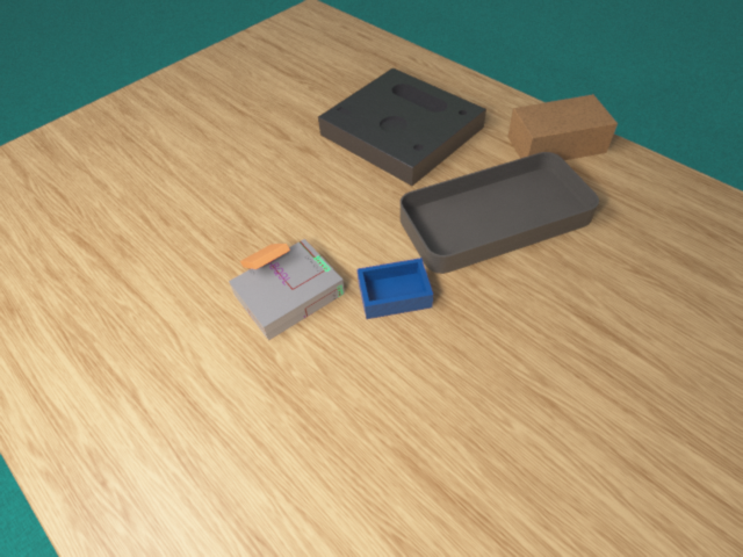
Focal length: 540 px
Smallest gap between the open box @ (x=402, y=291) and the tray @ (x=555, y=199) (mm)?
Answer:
11 mm
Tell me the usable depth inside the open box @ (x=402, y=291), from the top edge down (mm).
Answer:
23 mm
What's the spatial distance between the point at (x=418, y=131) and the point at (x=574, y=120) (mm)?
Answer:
249 mm
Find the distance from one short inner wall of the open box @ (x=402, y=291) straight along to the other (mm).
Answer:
77 mm
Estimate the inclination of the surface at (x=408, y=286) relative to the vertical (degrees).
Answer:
90 degrees
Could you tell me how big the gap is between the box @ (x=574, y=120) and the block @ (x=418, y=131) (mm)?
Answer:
48 mm
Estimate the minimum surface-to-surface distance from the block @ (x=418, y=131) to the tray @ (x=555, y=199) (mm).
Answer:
45 mm
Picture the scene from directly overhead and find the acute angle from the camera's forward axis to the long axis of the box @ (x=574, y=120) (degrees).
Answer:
81 degrees
